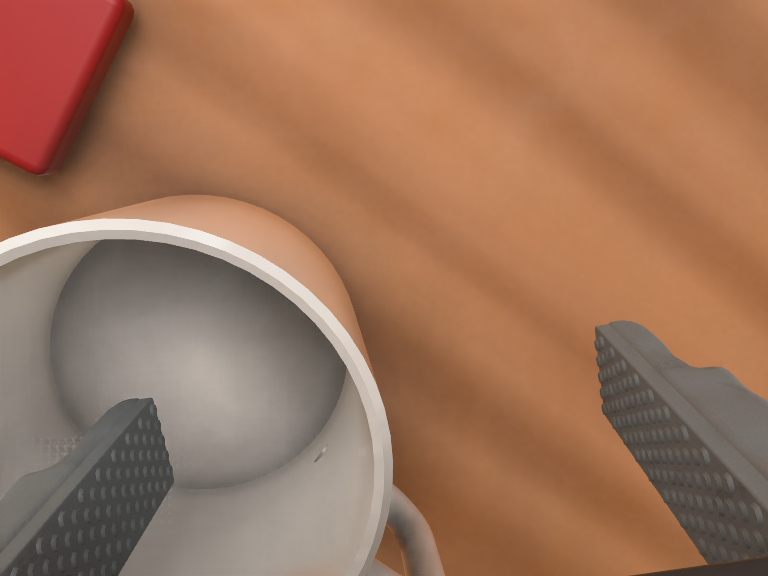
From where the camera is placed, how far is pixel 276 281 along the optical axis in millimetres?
147

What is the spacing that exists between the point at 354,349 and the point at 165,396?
0.392 ft

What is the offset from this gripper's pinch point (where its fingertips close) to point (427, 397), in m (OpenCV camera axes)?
(0.017, 0.010, 0.078)

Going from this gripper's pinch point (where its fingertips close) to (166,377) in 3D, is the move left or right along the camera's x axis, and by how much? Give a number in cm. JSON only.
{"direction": "left", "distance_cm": 7.2}

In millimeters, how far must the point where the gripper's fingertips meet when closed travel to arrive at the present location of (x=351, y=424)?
33

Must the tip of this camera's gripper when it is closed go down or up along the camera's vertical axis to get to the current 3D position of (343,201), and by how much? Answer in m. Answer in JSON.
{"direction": "up", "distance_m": 0.059}

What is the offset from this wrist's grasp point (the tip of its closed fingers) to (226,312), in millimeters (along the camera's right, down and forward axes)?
(-51, -21, 60)

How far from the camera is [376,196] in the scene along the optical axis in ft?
0.807

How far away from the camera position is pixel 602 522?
0.911 feet

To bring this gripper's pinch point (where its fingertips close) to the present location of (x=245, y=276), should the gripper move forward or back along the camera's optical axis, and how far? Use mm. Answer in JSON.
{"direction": "forward", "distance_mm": 58}

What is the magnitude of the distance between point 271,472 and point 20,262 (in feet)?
0.411

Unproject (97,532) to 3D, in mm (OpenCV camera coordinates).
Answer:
(-56, 48, 143)

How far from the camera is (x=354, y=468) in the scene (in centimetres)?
19.2

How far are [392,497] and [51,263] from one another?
12.4 centimetres

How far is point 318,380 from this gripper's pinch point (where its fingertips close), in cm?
7.0

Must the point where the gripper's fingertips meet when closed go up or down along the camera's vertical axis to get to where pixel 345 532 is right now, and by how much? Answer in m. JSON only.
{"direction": "down", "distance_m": 0.030}

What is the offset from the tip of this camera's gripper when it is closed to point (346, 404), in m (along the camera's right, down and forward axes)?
(-0.011, 0.008, 0.050)

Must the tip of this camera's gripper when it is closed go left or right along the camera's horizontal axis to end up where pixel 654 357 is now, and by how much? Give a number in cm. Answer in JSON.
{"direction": "right", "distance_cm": 5.7}

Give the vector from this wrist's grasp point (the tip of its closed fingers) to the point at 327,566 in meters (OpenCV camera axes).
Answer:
(-0.012, 0.037, -0.008)

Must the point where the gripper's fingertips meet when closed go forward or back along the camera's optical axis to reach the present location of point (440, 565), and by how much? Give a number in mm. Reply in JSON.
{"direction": "forward", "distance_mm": 23}
